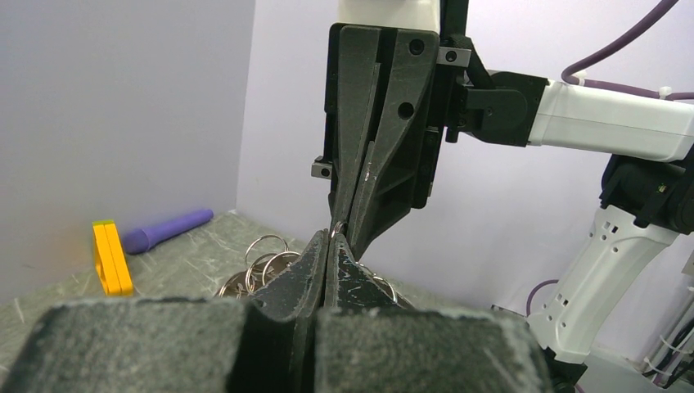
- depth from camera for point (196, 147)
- ~31.4 inches.
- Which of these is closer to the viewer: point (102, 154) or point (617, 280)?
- Point (617, 280).
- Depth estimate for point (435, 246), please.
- ~31.5 inches.
